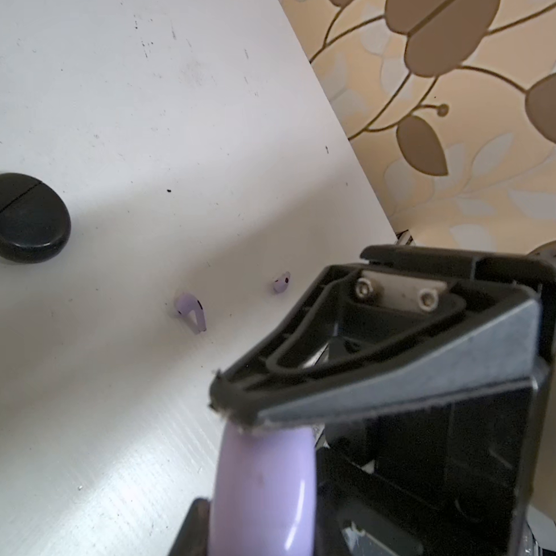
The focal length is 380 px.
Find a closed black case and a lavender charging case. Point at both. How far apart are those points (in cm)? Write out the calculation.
Closed black case: at (21, 217), depth ≈ 21.1 cm
Lavender charging case: at (262, 525), depth ≈ 6.6 cm
Offset across the image ≈ 15.6 cm
Depth offset = 21.1 - 6.6 = 14.5 cm
Straight-line distance = √(offset across the image² + depth offset²) = √(15.6² + 14.5²) = 21.3 cm
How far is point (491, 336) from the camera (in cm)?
8.9
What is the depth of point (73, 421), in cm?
21.8
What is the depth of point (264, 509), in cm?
6.7
